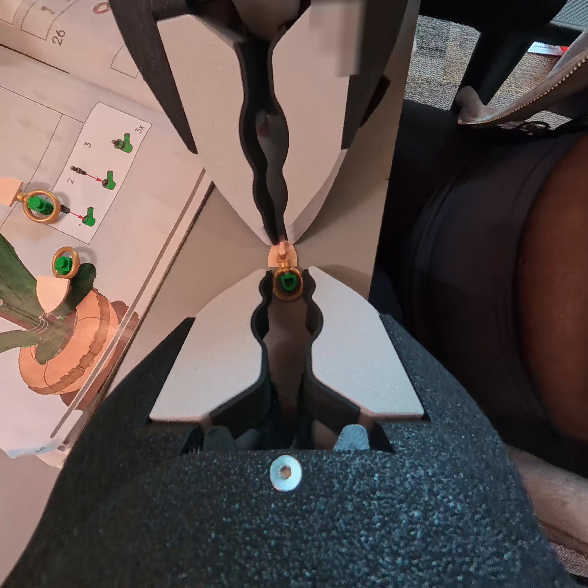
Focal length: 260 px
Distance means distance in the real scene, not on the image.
Pixel (16,115) lies at a distance from pixel (3,136) of about 1.5 cm.
Between pixel (117,425) and pixel (142,173), the distance is 14.5 cm.
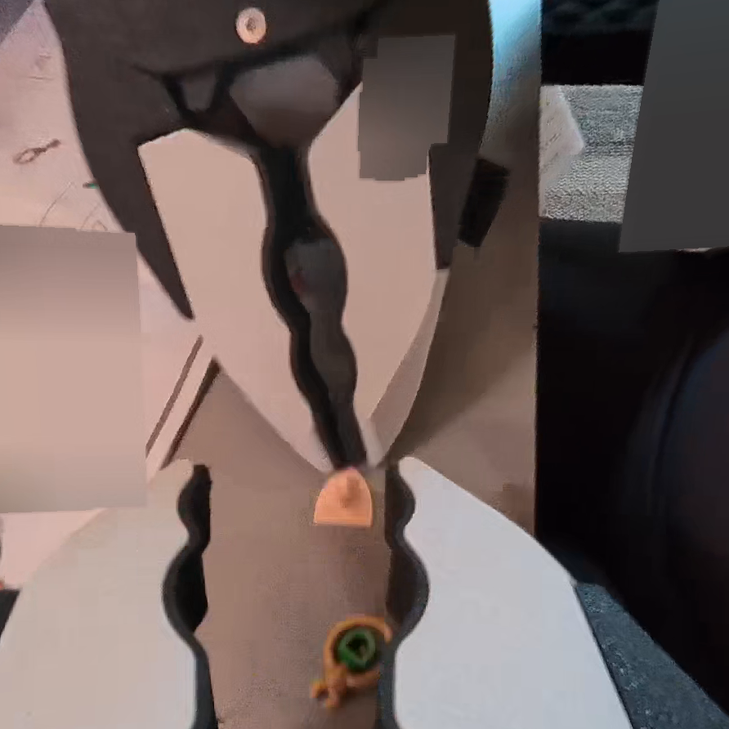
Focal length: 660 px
Pixel (152,127) lies at a distance from pixel (191,470) of about 8.5 cm.
Between pixel (525,158) and pixel (324,297), the distance is 9.0 cm.
